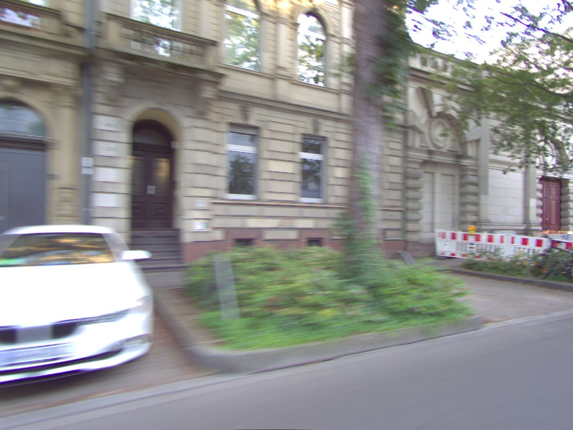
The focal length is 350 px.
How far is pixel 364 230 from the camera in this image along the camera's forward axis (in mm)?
5102

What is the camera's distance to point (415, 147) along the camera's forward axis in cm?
1393

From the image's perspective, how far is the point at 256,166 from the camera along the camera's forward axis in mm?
10771

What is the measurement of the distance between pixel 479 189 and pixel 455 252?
4.07 metres

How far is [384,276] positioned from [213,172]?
6.35 metres

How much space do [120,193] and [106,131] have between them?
1466 mm

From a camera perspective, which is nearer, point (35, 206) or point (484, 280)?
point (35, 206)

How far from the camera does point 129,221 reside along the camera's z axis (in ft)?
33.5

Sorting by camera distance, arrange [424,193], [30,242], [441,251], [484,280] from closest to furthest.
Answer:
[30,242] → [484,280] → [441,251] → [424,193]

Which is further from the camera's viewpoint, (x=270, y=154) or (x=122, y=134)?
(x=270, y=154)

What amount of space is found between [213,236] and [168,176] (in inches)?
98.1

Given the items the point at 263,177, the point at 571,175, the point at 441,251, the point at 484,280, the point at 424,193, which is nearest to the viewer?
the point at 484,280

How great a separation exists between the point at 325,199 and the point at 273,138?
2.66 meters

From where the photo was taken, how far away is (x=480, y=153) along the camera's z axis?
15763 millimetres

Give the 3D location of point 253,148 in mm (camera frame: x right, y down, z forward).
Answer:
(-1042, -1977, 10825)

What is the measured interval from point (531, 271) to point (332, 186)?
6067 mm

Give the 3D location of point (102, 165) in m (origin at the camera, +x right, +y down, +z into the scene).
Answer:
(-4.48, -1.15, 8.41)

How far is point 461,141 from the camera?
1560cm

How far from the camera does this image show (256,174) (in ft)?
35.5

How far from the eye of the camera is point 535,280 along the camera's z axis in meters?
9.06

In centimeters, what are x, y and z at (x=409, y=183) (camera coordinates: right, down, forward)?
(468, -117, 1366)

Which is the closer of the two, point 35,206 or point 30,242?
point 30,242

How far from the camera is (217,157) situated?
32.9ft
